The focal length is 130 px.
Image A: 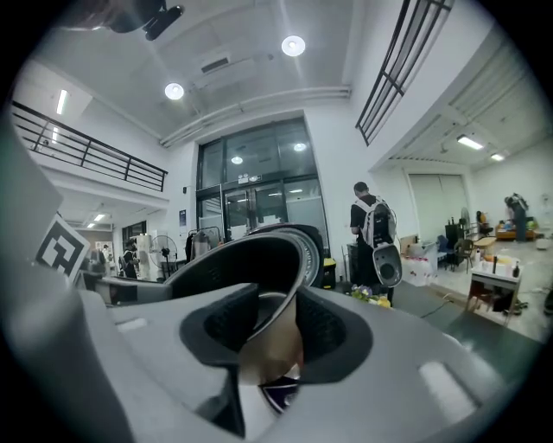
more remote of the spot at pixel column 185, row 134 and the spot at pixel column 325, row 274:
spot at pixel column 185, row 134
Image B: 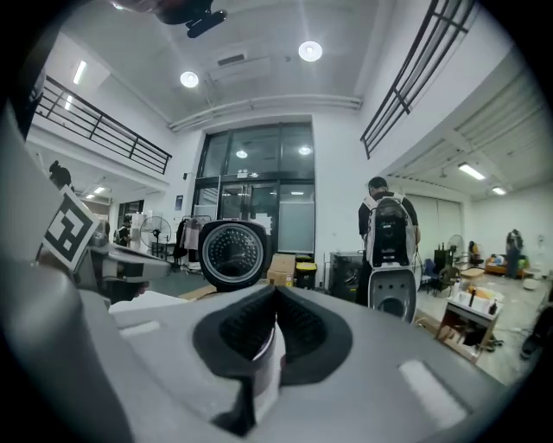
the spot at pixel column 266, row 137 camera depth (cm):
347
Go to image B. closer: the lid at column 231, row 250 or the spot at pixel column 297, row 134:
lid at column 231, row 250
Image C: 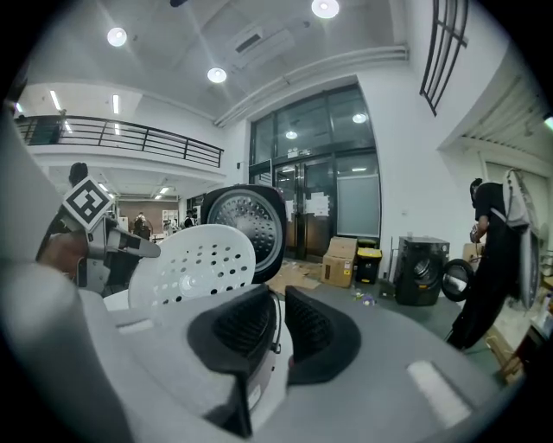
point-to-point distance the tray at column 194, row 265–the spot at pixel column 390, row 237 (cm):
268
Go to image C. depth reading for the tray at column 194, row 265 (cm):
24
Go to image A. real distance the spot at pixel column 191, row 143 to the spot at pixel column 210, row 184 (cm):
160
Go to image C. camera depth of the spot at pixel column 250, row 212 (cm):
33
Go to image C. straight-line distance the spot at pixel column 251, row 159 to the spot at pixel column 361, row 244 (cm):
392
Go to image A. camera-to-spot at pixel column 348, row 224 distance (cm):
257
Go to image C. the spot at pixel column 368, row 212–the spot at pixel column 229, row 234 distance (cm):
279
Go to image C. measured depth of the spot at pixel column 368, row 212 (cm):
228
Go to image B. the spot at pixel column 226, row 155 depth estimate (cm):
352
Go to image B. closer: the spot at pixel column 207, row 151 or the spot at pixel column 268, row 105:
spot at pixel column 268, row 105
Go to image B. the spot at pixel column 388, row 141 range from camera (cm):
159
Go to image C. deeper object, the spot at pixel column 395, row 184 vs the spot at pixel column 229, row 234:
spot at pixel column 395, row 184
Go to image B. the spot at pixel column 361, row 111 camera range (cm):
262
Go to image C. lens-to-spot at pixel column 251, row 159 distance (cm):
398
